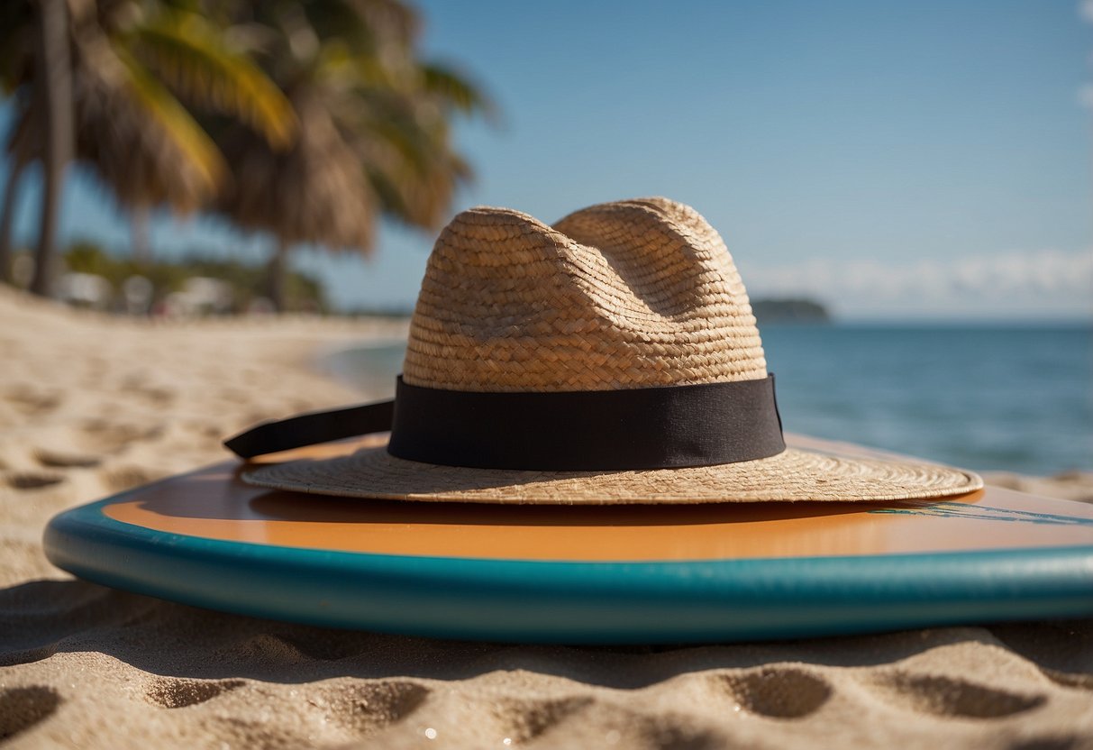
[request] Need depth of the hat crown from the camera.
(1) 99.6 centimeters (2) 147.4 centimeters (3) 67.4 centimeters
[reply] 3
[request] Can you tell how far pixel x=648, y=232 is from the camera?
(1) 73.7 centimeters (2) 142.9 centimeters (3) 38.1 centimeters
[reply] 1
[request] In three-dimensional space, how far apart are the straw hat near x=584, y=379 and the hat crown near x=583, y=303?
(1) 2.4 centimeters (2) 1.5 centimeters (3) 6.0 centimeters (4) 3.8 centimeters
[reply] 4
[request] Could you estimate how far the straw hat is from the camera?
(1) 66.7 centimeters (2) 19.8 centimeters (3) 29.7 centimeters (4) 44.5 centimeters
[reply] 1
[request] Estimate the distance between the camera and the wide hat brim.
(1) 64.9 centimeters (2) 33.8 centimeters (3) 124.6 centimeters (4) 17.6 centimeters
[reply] 1
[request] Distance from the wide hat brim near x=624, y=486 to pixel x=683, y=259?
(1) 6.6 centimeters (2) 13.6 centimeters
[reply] 2
